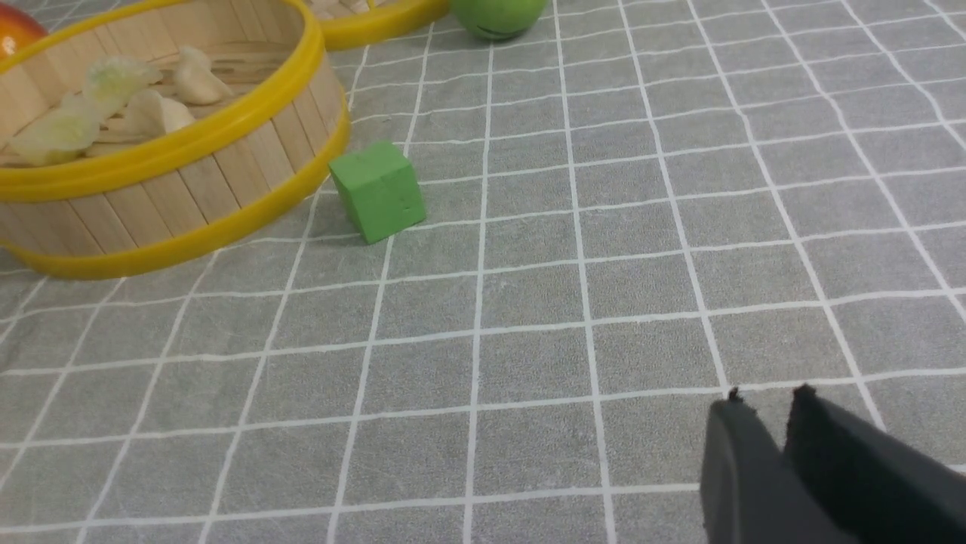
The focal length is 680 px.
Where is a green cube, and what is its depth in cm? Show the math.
Position in the image: (373, 174)
Edge pixels: (363, 149), (396, 232)
Apparent span = sqrt((396 - 363)^2 + (232 - 149)^2) = 89 px
Actual span: about 4.6 cm
Depth = focal length * actual span / apparent span = 680 * 4.6 / 89 = 35.1 cm
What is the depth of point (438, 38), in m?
0.535
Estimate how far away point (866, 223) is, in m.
0.315
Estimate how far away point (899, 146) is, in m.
0.352
